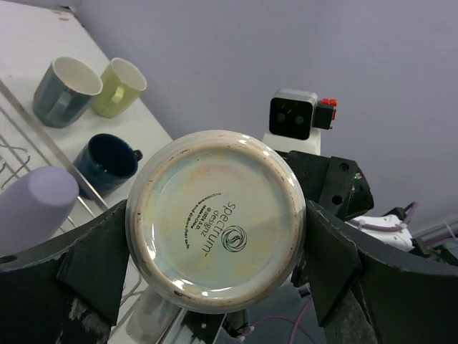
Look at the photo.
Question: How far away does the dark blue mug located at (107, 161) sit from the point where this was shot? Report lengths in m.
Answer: About 0.518 meters.

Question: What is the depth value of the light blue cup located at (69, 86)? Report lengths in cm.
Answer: About 43.4 centimeters.

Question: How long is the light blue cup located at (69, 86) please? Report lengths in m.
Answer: About 0.126 meters.

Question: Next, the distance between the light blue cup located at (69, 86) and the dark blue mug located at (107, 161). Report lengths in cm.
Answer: About 14.4 centimeters.

